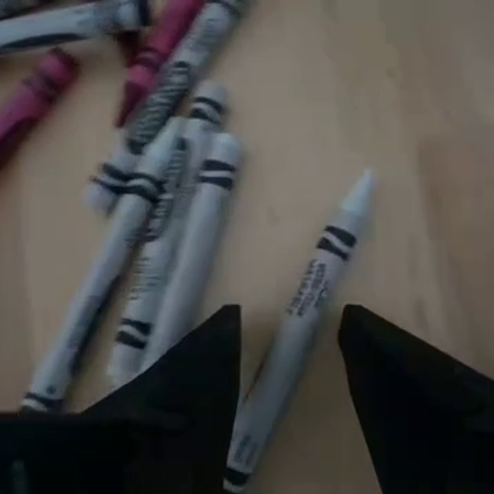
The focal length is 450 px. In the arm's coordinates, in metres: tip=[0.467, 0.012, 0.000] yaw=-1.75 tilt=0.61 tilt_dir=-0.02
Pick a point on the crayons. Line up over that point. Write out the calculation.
Crayons: at (312, 280)
Going straight down, the gripper lands at: (297, 328)
Offset right in the image: about 0.004 m
Offset up in the image: about 0.013 m
Image right, in the arm's axes = (cos(yaw), sin(yaw)) = (cos(-1.75), sin(-1.75)) = (-0.178, -0.984)
Image up, in the arm's axes = (-sin(yaw), cos(yaw)) = (0.984, -0.178)
Move = offset right * image right + offset up * image up = 0.004 * (-0.178, -0.984) + 0.013 * (0.984, -0.178) = (0.012, -0.006) m
Goal = tip + move = (0.467, 0.012) + (0.012, -0.006) = (0.479, 0.006) m
Length of the move = sqrt(0.012^2 + (-0.006)^2) = 0.013 m
Already lined up (within 0.02 m)? 0.013 < 0.02, so yes
